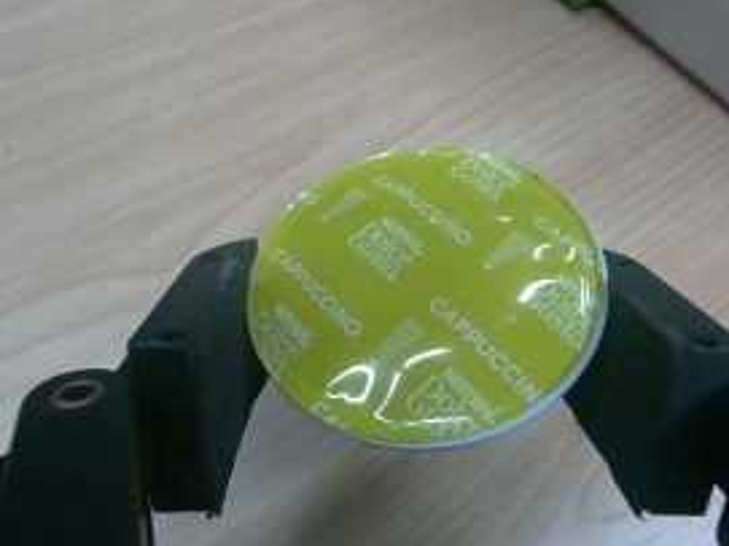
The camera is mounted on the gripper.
Which one is farther, camera-wise: the surface at (x=52, y=313) or the coffee capsule located at (x=429, y=294)?
Answer:
the surface at (x=52, y=313)
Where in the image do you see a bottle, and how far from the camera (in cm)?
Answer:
bottle not visible
